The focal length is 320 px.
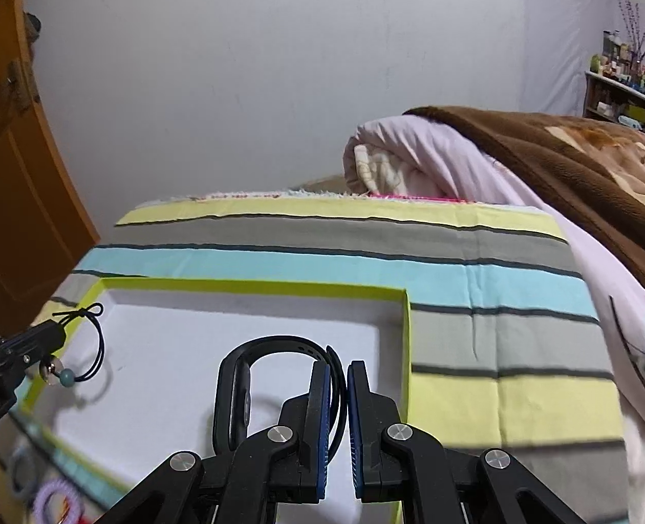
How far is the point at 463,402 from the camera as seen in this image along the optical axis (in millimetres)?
158

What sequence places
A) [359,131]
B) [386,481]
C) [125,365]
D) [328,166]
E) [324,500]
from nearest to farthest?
[386,481], [324,500], [125,365], [359,131], [328,166]

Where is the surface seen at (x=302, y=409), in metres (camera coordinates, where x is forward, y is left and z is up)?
(0.087, 0.006, -0.044)

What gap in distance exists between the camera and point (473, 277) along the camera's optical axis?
0.230 m

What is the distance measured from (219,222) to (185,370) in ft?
0.625

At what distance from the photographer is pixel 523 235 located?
26.0 cm

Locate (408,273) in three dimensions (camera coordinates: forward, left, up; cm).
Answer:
(24.7, -6.9, -0.8)

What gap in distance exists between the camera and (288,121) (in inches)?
45.19

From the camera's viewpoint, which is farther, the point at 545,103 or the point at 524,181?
the point at 545,103

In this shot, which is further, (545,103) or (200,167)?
(545,103)

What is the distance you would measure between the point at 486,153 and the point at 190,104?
40.24 inches

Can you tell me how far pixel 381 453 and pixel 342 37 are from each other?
4.233 feet

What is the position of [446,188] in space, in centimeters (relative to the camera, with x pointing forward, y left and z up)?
(45.0, -18.9, 11.6)

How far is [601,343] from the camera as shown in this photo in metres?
0.160

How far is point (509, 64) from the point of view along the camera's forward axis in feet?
3.798

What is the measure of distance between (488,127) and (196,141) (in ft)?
3.335

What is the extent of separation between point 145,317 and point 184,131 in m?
1.045

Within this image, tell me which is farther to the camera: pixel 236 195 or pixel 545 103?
pixel 545 103

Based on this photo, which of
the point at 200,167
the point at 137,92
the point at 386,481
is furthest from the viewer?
the point at 200,167

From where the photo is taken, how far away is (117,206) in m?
1.134

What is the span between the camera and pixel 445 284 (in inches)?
9.11

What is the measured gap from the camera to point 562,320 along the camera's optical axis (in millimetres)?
182

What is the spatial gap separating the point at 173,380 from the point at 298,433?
0.159 meters
